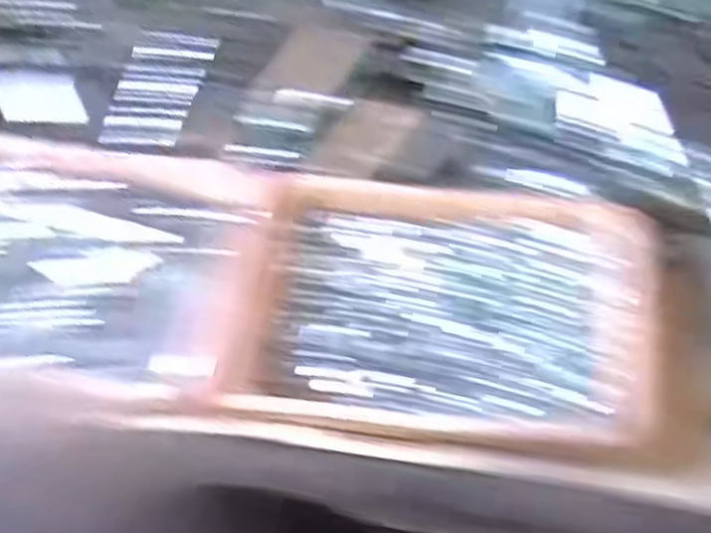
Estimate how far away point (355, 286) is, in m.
0.396
